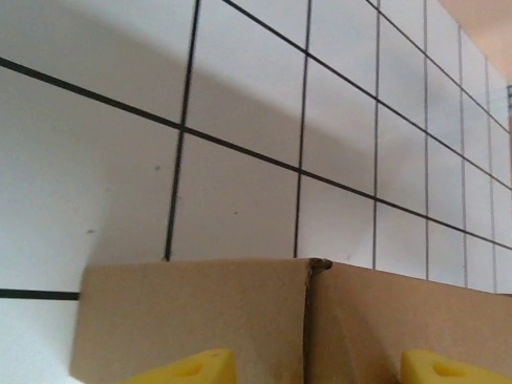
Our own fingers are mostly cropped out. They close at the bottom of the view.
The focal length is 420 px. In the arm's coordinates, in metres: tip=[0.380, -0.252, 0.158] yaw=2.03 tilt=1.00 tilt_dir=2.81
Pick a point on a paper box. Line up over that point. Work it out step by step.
Paper box: pixel (205, 321)
Where the gripper would land: (313, 369)
Offset right in the image ≈ 0.003 m
Offset up in the image ≈ 0.009 m
Image right, in the arm's axes = (cos(yaw), sin(yaw)) = (cos(2.03), sin(2.03)) = (-0.443, 0.896)
Image up, in the arm's axes = (-sin(yaw), cos(yaw)) = (-0.896, -0.443)
Move = offset right × image right + offset up × image up = 0.003 × (-0.443, 0.896) + 0.009 × (-0.896, -0.443) = (-0.009, -0.001) m
New position = tip + move = (0.380, -0.252) + (-0.009, -0.001) = (0.371, -0.253) m
Length of the move = √((-0.009)² + (-0.001)²) = 0.009 m
Lined up to begin with (within 0.02 m)? 0.009 < 0.02, so yes
